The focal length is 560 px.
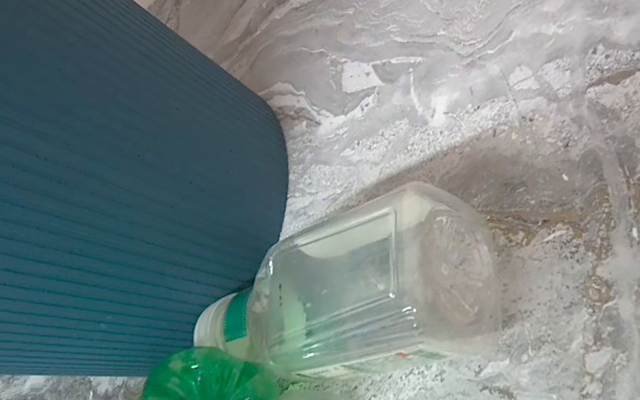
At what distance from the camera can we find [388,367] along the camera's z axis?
0.741ft

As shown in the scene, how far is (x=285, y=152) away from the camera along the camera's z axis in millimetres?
359

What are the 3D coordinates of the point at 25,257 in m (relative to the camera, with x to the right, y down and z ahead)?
(-0.119, 0.022, 0.248)

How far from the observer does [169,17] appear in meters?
0.543

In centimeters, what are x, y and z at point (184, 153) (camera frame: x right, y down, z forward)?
(-6.6, -2.2, 29.1)

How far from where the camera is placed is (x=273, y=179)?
13.37 inches

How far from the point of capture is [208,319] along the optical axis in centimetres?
29.7

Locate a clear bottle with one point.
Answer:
(376,279)

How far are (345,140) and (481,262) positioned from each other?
0.136 m

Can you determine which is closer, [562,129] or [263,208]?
[562,129]

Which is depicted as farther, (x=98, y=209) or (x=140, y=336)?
(x=140, y=336)

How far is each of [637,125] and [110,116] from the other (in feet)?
0.744

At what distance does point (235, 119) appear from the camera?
1.079 feet

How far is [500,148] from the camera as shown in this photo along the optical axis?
9.98 inches

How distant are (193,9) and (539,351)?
42.1cm

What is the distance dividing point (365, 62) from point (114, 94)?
0.475 feet

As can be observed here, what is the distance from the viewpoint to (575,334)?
0.204 meters

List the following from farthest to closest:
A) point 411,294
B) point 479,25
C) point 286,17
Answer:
point 286,17 → point 479,25 → point 411,294
